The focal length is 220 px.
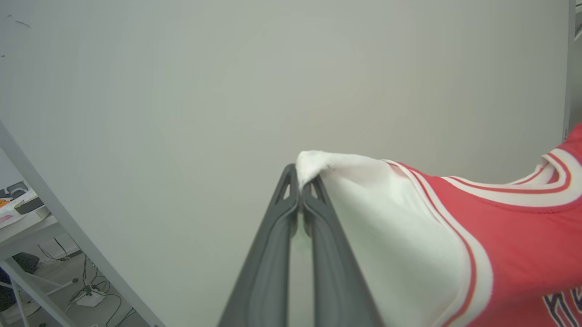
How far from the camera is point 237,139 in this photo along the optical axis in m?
0.403

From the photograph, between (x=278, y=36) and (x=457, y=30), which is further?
(x=457, y=30)

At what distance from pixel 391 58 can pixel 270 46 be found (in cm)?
23.5

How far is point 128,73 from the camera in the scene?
0.346 metres

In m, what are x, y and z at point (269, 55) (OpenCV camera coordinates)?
(-0.036, -0.174, 0.383)

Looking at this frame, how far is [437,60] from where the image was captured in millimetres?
438

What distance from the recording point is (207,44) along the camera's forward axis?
1.185 feet

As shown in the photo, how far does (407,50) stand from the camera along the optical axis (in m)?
0.427

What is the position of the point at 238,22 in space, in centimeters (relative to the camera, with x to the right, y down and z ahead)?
(-8.5, -22.2, 36.3)

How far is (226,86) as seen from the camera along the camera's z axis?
0.380 m

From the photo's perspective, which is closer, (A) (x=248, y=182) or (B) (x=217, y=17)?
(B) (x=217, y=17)

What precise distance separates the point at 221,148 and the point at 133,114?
15.1cm

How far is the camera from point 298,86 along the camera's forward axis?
1.346ft

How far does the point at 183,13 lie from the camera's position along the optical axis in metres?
0.344

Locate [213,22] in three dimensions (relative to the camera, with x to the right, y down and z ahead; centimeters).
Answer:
(-12.5, -21.6, 35.5)

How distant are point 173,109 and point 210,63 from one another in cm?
9.8

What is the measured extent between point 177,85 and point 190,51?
0.060 metres

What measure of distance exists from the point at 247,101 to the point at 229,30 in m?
0.117

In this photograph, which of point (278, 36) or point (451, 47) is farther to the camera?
point (451, 47)

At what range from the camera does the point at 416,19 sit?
41.7 cm
